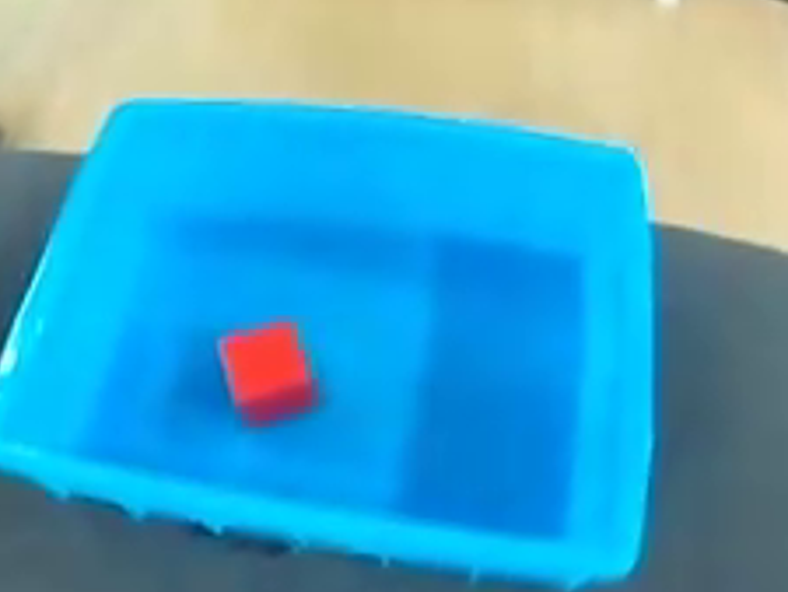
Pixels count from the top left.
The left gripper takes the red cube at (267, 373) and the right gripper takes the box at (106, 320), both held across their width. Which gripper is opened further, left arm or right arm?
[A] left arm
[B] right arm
B
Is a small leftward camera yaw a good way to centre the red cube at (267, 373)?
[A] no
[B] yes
B
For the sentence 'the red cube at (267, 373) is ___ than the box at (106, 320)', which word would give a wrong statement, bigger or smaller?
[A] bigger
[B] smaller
A
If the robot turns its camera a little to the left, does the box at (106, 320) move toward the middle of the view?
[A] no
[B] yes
B
